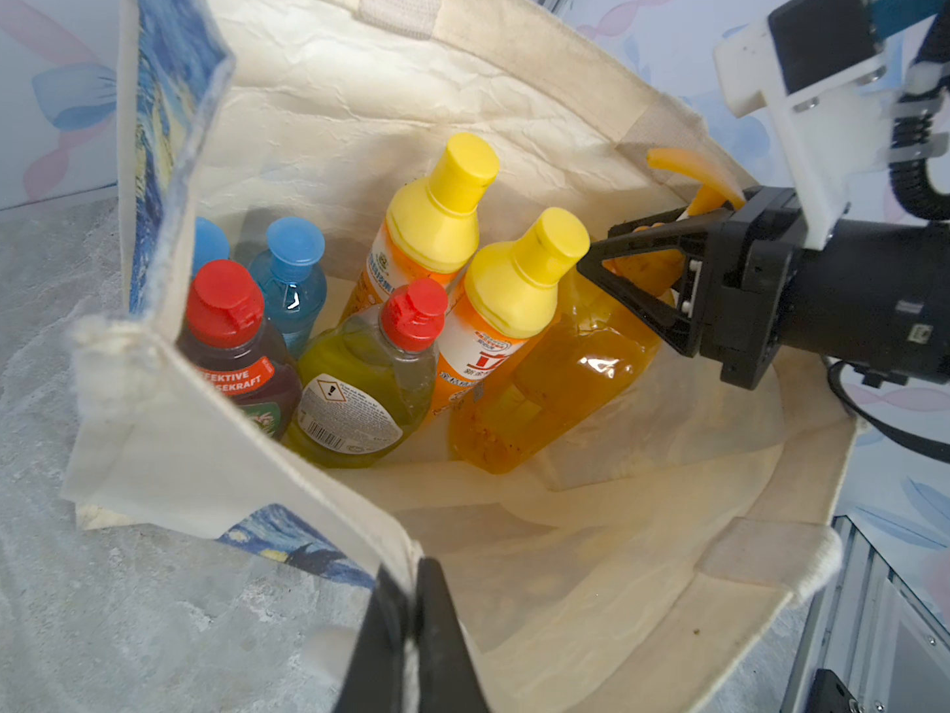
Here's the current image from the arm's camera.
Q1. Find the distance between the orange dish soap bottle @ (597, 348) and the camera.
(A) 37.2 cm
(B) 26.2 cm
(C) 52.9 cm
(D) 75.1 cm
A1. (B)

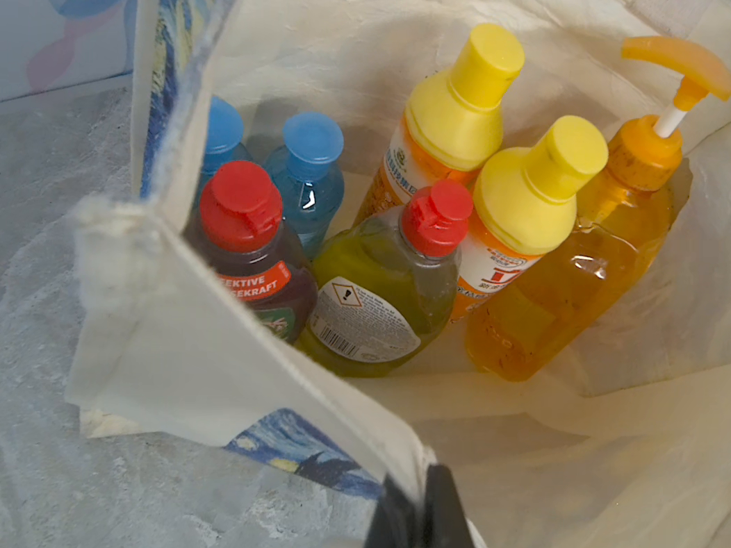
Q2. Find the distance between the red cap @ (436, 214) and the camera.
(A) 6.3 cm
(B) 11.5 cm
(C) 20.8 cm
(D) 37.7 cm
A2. (C)

